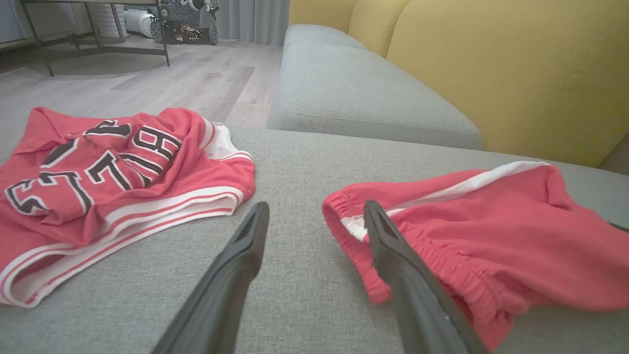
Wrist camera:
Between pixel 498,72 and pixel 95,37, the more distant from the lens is pixel 95,37.
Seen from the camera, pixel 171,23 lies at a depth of 2.5m.
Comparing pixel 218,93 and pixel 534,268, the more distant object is pixel 218,93.
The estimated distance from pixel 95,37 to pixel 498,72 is 2.9m.
